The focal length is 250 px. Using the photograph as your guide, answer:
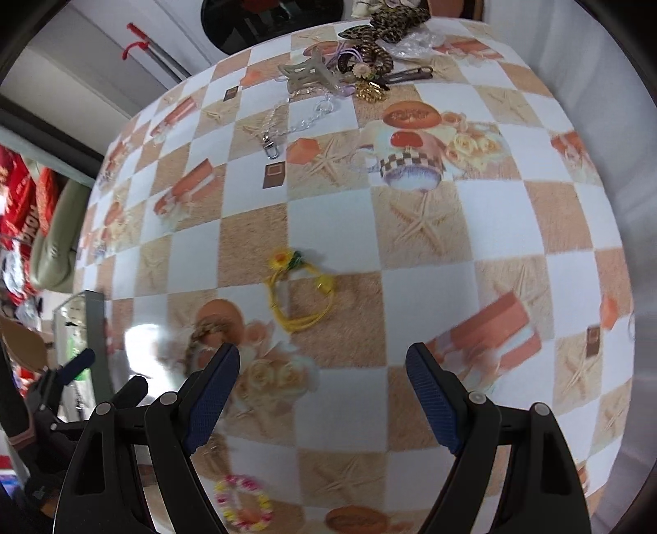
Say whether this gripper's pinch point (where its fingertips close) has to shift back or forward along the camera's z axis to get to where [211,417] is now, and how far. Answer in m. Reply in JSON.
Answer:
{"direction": "back", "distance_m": 0.051}

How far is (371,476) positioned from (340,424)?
0.051m

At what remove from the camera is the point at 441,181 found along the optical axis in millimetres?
164

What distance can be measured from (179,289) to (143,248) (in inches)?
3.60

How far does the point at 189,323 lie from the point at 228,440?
0.356ft

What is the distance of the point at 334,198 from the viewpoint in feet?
0.604

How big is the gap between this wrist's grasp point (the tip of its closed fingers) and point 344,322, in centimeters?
4.1

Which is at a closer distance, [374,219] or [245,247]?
[374,219]

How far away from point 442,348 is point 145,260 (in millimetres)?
300

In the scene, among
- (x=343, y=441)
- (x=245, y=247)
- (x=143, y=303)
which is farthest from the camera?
(x=143, y=303)

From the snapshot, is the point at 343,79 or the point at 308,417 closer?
the point at 308,417

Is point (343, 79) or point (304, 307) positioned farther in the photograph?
point (343, 79)

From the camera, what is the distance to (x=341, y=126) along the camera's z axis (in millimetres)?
195

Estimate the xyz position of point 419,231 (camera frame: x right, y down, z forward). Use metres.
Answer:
(0.067, -0.033, 0.163)

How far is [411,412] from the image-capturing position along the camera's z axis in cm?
14.4

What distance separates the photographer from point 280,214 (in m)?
0.194

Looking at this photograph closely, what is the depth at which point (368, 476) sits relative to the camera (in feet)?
0.462

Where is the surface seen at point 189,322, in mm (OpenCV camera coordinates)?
(-118, 38, 201)

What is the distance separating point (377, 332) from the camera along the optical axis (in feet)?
0.525

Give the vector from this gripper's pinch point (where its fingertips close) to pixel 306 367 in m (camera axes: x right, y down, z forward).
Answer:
(-0.012, 0.024, 0.039)

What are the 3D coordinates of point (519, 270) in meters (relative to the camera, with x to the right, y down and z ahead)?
(0.139, -0.007, 0.139)

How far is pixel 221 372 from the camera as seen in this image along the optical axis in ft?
0.302

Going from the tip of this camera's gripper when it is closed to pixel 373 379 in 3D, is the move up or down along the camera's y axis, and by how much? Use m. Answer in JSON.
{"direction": "down", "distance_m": 0.029}

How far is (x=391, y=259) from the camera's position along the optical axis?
16.5 centimetres

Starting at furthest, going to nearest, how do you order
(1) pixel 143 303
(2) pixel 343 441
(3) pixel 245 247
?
1. (1) pixel 143 303
2. (3) pixel 245 247
3. (2) pixel 343 441

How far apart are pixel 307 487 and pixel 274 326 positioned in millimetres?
136

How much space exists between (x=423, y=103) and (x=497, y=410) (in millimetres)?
241
